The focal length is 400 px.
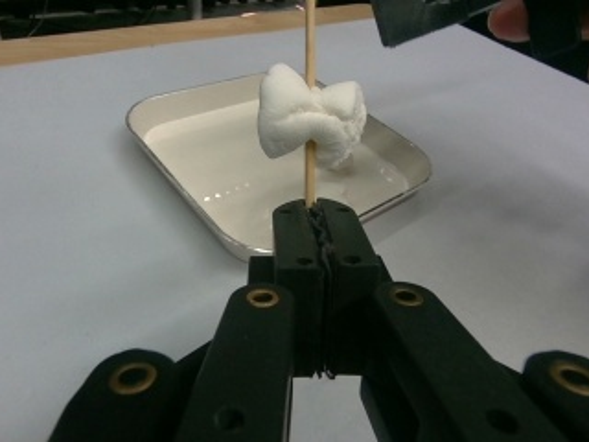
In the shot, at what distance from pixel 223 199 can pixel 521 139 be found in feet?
0.848

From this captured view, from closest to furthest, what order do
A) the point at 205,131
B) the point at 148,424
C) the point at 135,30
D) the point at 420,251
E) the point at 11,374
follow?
the point at 148,424, the point at 11,374, the point at 420,251, the point at 205,131, the point at 135,30

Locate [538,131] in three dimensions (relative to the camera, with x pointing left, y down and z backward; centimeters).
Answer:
(-20.7, -7.6, -35.0)

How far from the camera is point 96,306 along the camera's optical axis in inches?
6.55

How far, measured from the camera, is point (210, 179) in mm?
233

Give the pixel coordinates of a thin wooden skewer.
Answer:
[310,56]

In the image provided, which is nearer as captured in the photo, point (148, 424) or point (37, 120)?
point (148, 424)

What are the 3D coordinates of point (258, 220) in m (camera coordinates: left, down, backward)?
(0.020, -0.001, -0.217)

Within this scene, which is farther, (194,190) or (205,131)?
(205,131)

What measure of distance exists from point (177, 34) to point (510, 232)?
1.224 ft

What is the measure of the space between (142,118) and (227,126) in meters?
0.056

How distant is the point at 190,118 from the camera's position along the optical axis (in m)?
0.273

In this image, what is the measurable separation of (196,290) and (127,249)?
41 millimetres

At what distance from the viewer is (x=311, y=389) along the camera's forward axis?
0.520 ft

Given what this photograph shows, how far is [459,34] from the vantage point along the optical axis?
500 mm

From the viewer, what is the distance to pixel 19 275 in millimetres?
170

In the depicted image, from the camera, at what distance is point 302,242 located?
0.290 ft

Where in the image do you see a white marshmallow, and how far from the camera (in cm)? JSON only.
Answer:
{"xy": [315, 124], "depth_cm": 13.4}

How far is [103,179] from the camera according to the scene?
0.221 m
